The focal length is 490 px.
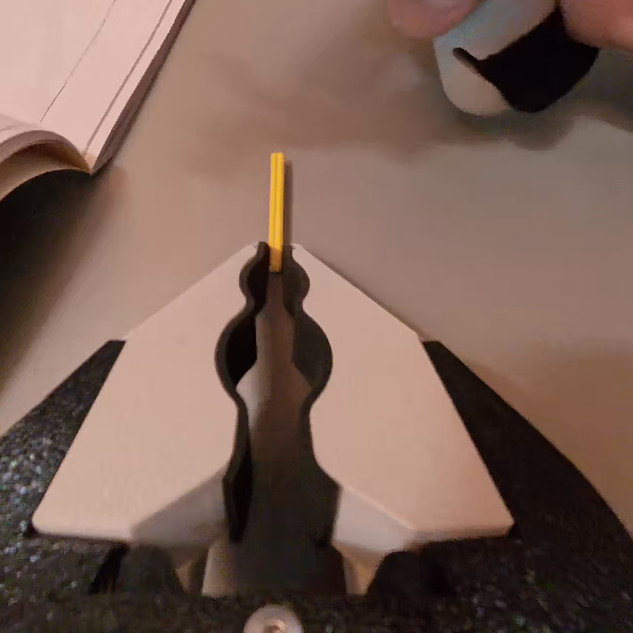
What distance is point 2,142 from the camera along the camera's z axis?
0.419 feet

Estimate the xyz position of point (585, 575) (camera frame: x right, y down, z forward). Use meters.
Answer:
(0.032, 0.031, 0.063)

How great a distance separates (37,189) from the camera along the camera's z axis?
170 mm

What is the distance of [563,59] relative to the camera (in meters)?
0.128

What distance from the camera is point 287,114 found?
0.545 ft

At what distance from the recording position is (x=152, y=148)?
0.169 metres

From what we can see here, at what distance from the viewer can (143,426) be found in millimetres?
77

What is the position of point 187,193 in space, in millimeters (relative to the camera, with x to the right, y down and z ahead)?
(-45, -43, 164)

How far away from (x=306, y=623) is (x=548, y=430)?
10.5 centimetres

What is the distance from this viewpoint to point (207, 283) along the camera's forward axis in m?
0.113

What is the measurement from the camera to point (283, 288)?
0.127 metres

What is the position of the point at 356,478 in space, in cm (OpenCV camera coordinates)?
(0.5, 2.3, 7.2)

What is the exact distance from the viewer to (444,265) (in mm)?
150
